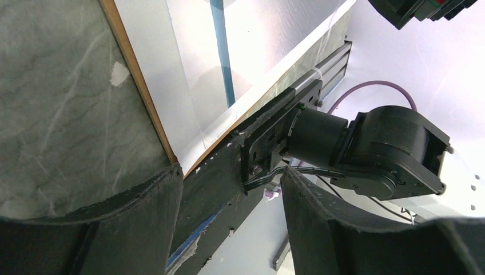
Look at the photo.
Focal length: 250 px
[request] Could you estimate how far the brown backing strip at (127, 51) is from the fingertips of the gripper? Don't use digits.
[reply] Eight centimetres.
